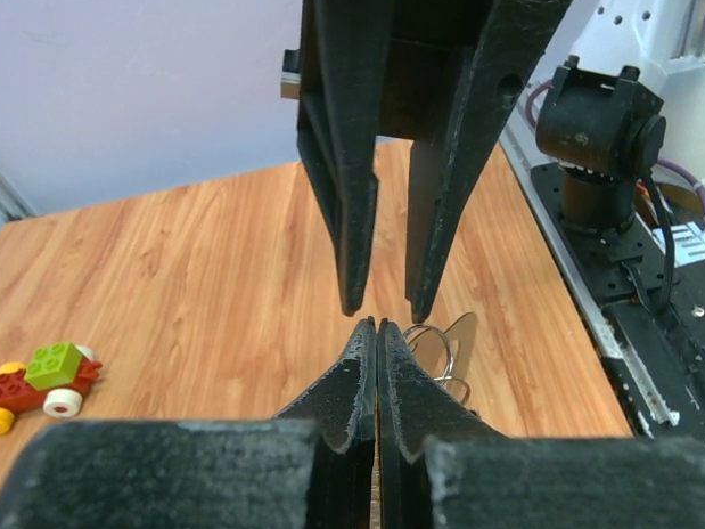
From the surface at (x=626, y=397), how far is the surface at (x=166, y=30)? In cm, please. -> 65.1 centimetres
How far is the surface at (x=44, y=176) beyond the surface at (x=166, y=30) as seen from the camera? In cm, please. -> 13.1 centimetres
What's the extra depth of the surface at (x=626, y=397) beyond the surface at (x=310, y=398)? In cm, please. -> 24.7 centimetres
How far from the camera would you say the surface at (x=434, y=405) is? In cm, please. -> 8.5 centimetres
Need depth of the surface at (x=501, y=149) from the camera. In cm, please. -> 58.9 centimetres
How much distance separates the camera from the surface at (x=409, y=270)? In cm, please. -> 18.1 centimetres
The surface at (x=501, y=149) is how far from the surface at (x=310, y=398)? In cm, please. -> 55.9 centimetres
